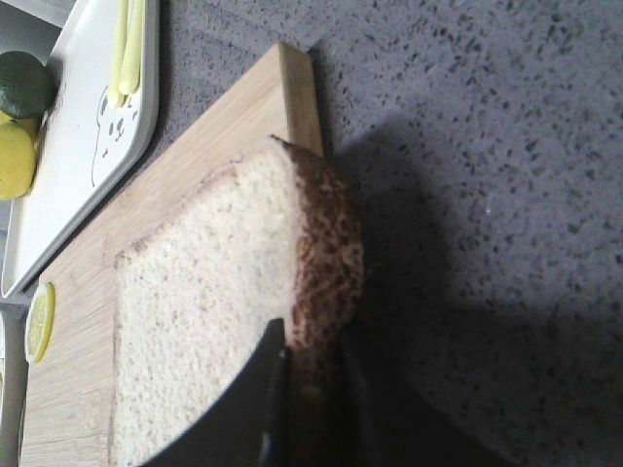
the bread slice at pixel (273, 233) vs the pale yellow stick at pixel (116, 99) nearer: the bread slice
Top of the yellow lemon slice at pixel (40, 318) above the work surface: 1.9 cm
